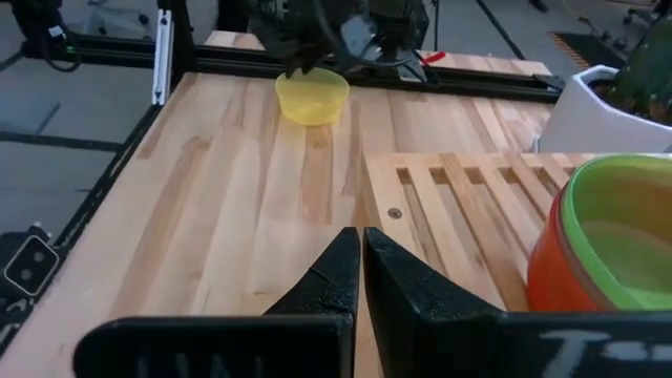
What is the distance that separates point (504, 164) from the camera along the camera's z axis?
25.6cm

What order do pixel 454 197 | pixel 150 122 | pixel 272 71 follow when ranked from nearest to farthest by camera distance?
pixel 454 197 → pixel 150 122 → pixel 272 71

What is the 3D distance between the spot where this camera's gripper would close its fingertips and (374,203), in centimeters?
11.4

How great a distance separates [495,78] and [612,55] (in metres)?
3.385

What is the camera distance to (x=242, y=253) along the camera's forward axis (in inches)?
14.76

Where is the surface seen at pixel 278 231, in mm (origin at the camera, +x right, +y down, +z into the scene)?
(-65, 51, 400)

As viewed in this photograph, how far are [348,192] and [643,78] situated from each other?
1.207 feet

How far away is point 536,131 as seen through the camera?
60.1 centimetres

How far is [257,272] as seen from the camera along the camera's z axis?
360 mm

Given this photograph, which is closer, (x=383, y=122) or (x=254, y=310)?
(x=254, y=310)

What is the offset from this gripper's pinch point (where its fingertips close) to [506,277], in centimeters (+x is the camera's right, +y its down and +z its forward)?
(8.3, 3.0, 7.6)

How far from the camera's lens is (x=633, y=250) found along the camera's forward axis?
0.609ft

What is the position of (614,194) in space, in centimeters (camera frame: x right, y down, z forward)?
(14.6, 0.4, 17.7)

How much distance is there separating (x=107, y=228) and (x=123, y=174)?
0.089m

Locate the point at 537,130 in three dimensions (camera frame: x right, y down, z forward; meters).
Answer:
(0.357, -0.100, 0.601)

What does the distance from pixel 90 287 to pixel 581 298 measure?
392mm

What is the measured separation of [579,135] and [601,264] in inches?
15.14

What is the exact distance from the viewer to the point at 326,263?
79mm

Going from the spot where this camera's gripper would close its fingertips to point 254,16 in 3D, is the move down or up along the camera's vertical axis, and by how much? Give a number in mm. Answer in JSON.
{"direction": "up", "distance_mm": 209}

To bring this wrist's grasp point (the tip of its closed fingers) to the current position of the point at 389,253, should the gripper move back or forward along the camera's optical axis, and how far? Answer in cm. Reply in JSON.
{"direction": "back", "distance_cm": 2.3}

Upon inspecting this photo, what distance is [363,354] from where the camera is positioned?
1.028 ft

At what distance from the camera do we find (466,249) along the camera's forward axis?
20.1 cm

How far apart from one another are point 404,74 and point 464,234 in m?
0.518

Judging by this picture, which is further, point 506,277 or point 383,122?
point 383,122

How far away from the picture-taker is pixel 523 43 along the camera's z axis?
10.203ft

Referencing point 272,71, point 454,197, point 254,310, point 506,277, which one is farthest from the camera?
point 272,71

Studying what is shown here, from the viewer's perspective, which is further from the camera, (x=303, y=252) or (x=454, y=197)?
(x=303, y=252)
